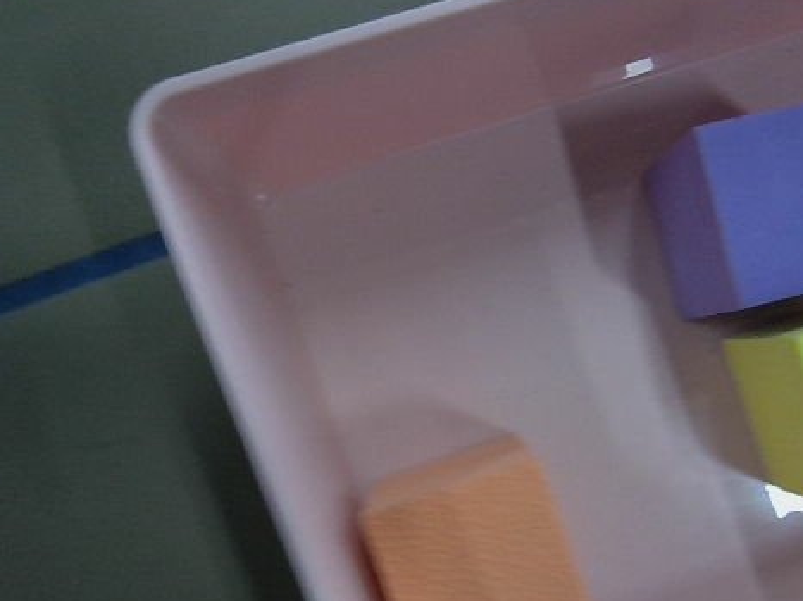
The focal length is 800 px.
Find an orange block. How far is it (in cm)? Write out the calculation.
Pixel: (462, 531)
Endpoints: (384, 595), (563, 532)
Apparent span = sqrt((563 - 384)^2 + (595 - 532)^2) = 190 px
Actual span ≈ 6.0 cm
Depth = focal length * actual span / apparent span = 800 * 6.0 / 190 = 25.3 cm
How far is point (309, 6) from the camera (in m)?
0.31
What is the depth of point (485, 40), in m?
0.24
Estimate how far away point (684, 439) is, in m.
0.32
